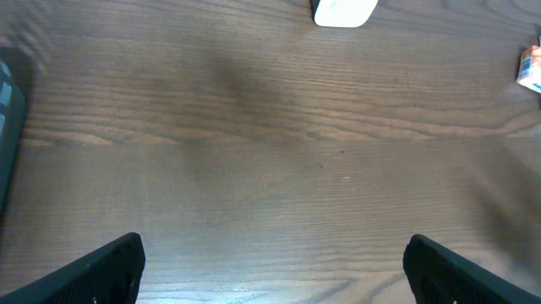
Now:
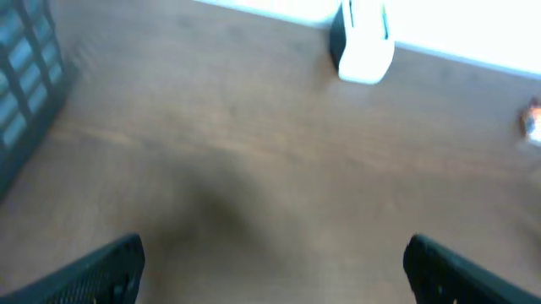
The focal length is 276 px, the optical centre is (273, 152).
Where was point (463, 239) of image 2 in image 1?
[413, 202]
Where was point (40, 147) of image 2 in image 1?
[20, 158]
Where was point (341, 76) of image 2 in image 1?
[318, 24]
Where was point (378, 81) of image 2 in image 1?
[362, 24]
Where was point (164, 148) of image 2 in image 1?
[133, 144]
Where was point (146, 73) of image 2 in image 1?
[101, 54]
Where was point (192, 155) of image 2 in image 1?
[160, 149]
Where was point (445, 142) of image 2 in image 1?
[422, 98]
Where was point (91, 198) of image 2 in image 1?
[78, 203]
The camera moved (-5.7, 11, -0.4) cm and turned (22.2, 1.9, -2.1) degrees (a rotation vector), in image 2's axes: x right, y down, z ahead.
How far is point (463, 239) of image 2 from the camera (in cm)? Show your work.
In image 1: (413, 202)
Lens distortion: small
Without the rotation = (413, 202) rotated by (-22.2, -1.9, 2.1) degrees = (420, 332)
Parallax in y = 332 - 239 = 93 px
Pixels from centre = 332 - 152 = 180 px
Depth = (focal length * move down - pixels from centre * move ahead) / parallax = (276 * 11 - 180 * (-0.4)) / 93 = (3036 - (-72)) / 93 = 3108 / 93 = 33.4 cm
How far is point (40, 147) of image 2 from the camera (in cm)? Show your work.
In image 1: (20, 158)
Lens distortion: small
Without the rotation = (20, 158) rotated by (-22.2, -1.9, 2.1) degrees = (-22, 263)
Parallax in y = 263 - 147 = 116 px
Pixels from centre = 263 - 152 = 111 px
Depth = (focal length * move down - pixels from centre * move ahead) / parallax = (276 * 11 - 111 * (-0.4)) / 116 = (3036 - (-44.4)) / 116 = 3080.4 / 116 = 26.6 cm
